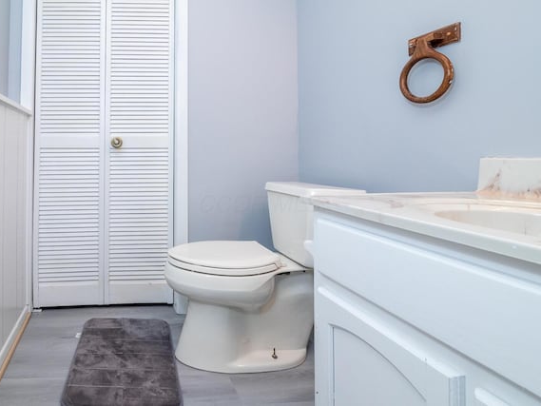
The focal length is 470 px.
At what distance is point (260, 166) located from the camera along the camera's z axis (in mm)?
2480

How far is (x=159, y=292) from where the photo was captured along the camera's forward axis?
8.32 ft

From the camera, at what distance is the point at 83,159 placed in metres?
2.46

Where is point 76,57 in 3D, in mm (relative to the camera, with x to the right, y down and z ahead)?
(-1023, -767, 2443)

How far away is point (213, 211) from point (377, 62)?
1149 millimetres

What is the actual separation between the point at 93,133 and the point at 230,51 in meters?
0.84

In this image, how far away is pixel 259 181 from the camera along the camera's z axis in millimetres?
2484

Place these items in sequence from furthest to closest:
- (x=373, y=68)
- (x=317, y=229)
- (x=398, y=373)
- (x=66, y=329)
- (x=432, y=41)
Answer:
(x=66, y=329)
(x=373, y=68)
(x=432, y=41)
(x=317, y=229)
(x=398, y=373)

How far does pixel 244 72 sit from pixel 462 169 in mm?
1456

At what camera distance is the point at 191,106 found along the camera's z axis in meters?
2.42

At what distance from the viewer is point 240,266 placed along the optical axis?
1678mm

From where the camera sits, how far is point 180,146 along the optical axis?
241cm

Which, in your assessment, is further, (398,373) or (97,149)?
(97,149)

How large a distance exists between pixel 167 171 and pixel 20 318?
997mm

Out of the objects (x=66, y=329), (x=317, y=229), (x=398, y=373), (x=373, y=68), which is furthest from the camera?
(x=66, y=329)

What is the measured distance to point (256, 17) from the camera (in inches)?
97.2

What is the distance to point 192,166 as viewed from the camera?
2.42 metres

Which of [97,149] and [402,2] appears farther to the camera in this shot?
[97,149]

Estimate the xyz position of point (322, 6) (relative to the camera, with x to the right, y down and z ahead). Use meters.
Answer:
(0.24, -0.92, 2.19)

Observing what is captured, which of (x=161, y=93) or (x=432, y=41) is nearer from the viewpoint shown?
(x=432, y=41)

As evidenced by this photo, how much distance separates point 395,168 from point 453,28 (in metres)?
0.48

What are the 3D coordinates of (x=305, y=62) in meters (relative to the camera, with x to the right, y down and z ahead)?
(0.18, -0.72, 2.41)

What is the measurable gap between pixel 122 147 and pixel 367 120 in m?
1.35
